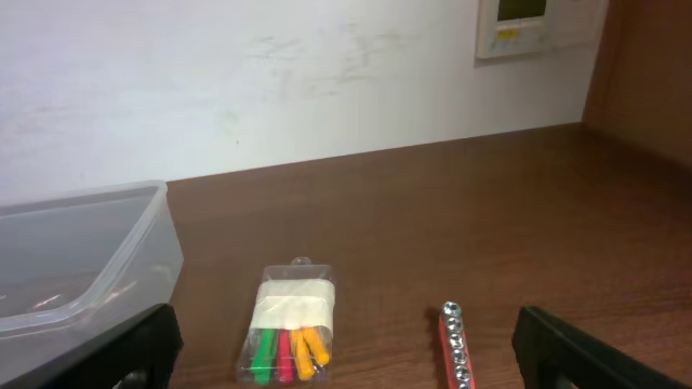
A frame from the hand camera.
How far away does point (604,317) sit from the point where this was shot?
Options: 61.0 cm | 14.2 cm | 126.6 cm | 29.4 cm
29.4 cm
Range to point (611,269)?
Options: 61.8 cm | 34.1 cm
34.1 cm
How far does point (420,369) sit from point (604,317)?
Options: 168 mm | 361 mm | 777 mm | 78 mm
168 mm
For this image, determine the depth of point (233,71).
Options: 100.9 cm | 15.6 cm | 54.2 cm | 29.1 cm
54.2 cm
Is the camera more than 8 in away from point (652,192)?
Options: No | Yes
Yes
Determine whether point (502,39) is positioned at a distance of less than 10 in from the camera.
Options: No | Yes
No
